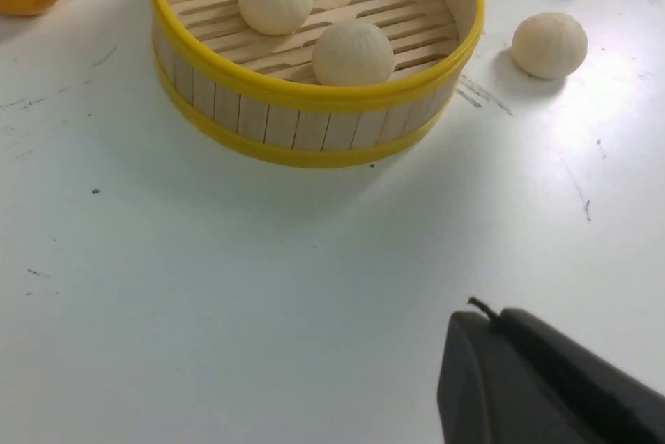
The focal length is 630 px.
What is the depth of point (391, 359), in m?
0.339
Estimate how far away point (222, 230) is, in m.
0.380
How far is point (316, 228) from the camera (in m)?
0.386
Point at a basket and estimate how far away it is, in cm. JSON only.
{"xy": [242, 86], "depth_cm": 36.9}
